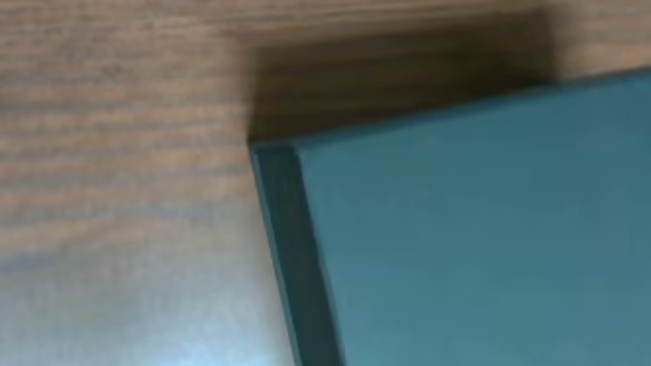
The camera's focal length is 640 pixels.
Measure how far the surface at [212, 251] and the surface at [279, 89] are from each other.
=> 8.9 centimetres.
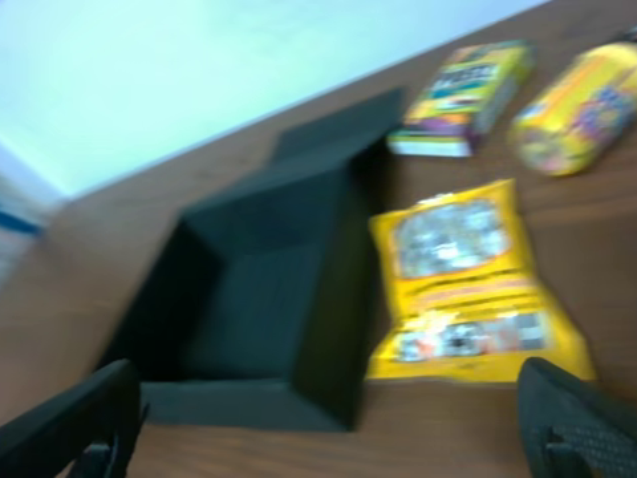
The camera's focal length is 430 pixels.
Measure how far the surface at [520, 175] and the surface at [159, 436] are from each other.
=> 36.3 centimetres.
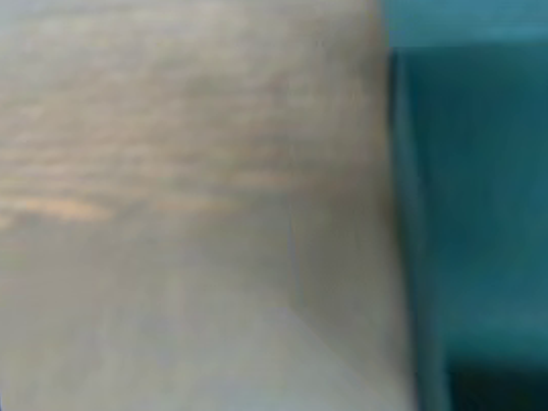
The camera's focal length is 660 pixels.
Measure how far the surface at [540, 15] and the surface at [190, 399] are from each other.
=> 25.2 centimetres.
